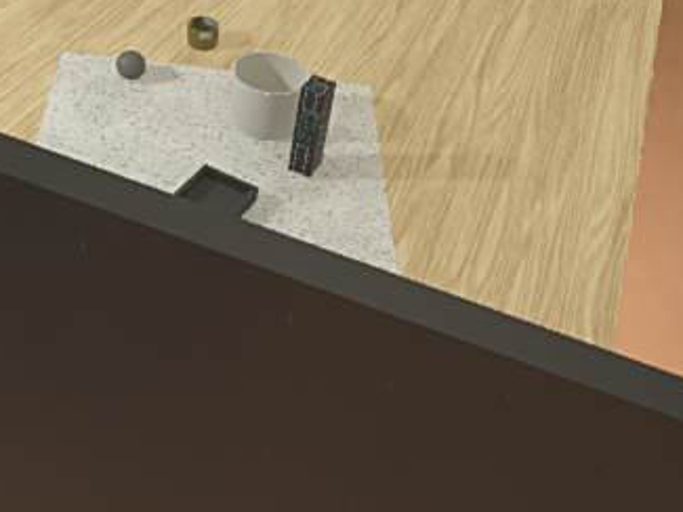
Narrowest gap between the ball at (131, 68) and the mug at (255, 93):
12.9 centimetres
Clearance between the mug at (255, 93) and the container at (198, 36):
13.4 centimetres
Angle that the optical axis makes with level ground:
43°
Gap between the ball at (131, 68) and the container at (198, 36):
10.1 centimetres
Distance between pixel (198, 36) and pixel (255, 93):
22.5 centimetres
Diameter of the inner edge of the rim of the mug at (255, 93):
9.3 centimetres
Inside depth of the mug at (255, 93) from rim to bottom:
7.5 centimetres
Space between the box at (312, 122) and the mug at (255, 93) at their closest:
3.1 centimetres
